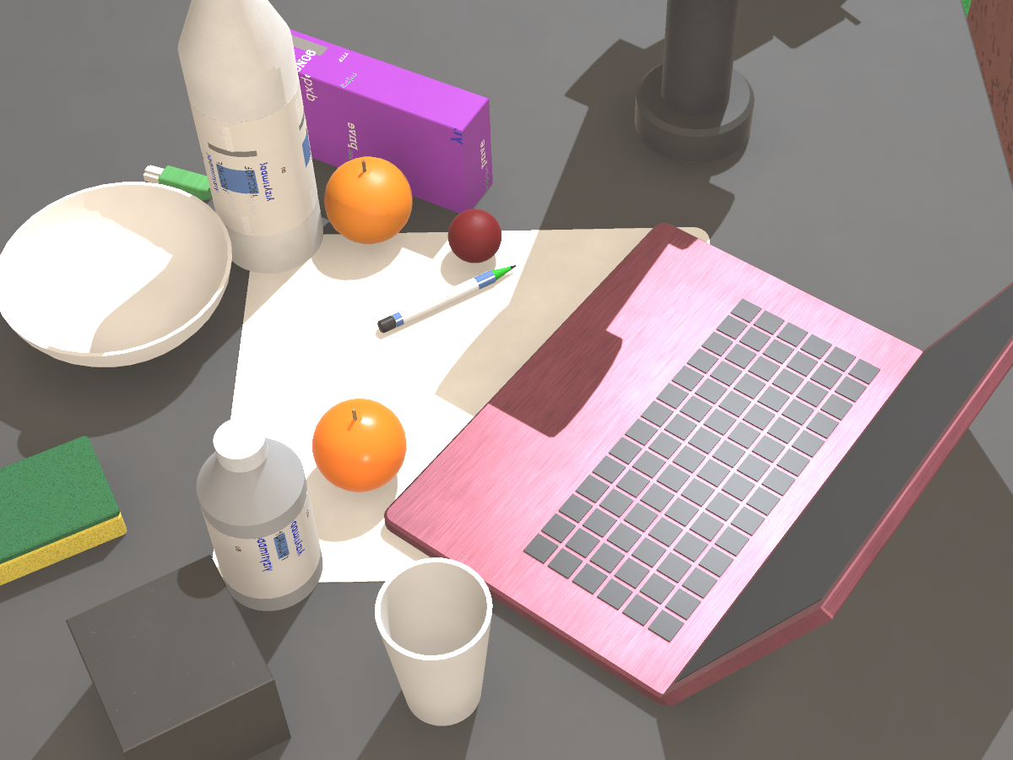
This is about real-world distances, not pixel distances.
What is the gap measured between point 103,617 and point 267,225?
0.341 metres

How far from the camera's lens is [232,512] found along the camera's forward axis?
0.925m

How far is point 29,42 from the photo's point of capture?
1.357m

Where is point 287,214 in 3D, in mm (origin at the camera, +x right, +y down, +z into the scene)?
(-157, -119, 1143)

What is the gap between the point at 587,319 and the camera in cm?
113.1

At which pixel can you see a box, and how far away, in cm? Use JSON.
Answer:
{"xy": [395, 122], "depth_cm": 117.6}

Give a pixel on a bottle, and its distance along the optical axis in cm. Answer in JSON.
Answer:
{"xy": [259, 518], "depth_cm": 92.6}

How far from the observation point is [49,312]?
1150 mm

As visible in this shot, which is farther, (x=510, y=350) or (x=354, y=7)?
(x=354, y=7)

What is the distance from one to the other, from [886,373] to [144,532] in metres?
0.512

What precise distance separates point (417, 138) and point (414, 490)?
0.285m

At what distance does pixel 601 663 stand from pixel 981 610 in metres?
0.241

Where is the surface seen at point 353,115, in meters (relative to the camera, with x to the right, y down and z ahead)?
(-0.115, -0.199, 1.195)

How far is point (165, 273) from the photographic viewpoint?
46.45 inches

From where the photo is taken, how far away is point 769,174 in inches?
48.67

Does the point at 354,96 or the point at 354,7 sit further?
the point at 354,7

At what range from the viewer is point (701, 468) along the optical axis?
3.440ft

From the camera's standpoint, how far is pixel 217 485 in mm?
926

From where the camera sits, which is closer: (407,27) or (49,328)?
(49,328)
